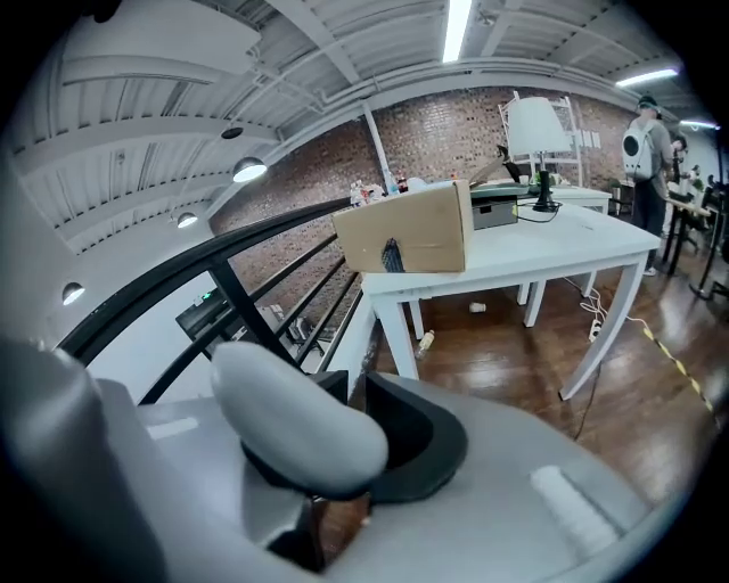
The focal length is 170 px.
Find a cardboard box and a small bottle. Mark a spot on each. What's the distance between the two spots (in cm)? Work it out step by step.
Cardboard box: pixel (431, 223), depth ≈ 24.0 cm
Small bottle: pixel (428, 337), depth ≈ 102.5 cm
Gap in the image plane ≈ 53.2 cm
Depth gap = 102.5 − 24.0 = 78.5 cm
Total distance = √(gap in the image plane² + depth gap²) = √(53.2² + 78.5²) = 94.8 cm
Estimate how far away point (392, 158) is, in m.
2.48
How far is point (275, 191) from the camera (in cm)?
334.4
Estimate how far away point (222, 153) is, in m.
2.37
